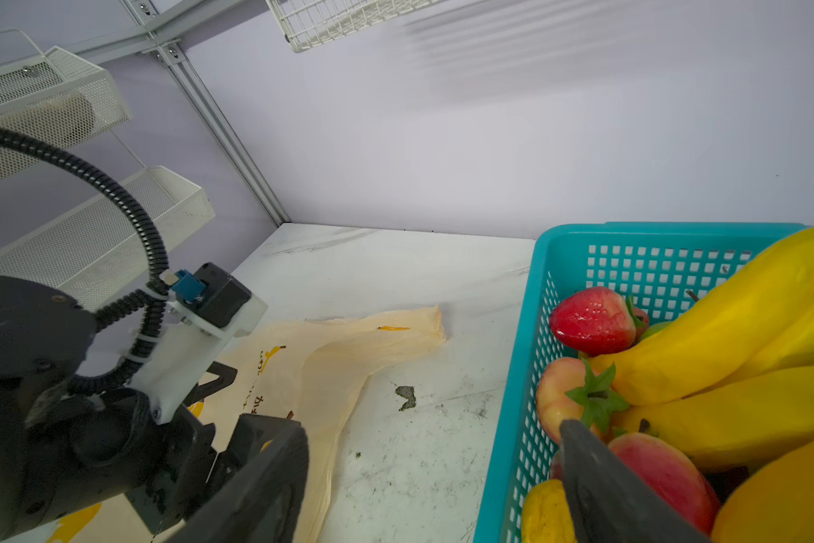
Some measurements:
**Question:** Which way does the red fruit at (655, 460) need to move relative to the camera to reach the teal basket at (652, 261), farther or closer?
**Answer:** farther

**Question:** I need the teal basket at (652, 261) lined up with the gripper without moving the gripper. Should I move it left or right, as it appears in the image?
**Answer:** left

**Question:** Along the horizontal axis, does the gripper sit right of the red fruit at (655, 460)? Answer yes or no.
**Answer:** no

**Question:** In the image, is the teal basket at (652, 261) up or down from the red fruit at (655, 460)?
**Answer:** up

